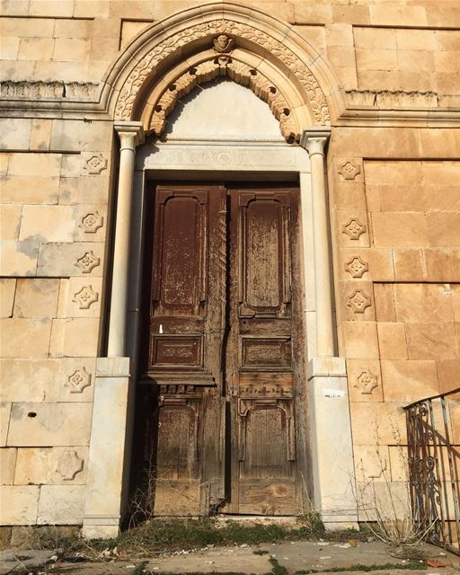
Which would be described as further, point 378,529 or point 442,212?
point 442,212

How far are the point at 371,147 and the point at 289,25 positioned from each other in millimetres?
1996

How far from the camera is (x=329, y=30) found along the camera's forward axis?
25.0ft

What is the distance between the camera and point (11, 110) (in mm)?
7020

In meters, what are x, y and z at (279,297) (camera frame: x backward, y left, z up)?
(-7.02, -0.61, -0.13)

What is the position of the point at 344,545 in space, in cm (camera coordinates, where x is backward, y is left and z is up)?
(-512, -102, -229)

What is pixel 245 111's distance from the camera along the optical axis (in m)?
7.67

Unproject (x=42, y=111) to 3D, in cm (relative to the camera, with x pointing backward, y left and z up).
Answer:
(-704, 228, 214)

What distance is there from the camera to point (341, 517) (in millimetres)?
5652

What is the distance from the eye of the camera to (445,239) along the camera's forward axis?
22.2ft

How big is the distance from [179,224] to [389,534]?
13.9ft

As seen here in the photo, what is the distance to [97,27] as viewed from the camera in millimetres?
7500

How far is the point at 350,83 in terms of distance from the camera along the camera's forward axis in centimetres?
741

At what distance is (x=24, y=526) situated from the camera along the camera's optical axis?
18.4ft

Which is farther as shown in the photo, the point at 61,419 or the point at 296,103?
the point at 296,103

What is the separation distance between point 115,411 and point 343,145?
4.15m

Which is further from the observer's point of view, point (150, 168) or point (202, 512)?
point (150, 168)

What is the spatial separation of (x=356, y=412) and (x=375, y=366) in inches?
22.3

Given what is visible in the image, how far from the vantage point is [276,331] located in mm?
6906

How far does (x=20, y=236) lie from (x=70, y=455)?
8.25ft

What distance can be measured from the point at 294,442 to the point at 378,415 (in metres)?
1.01
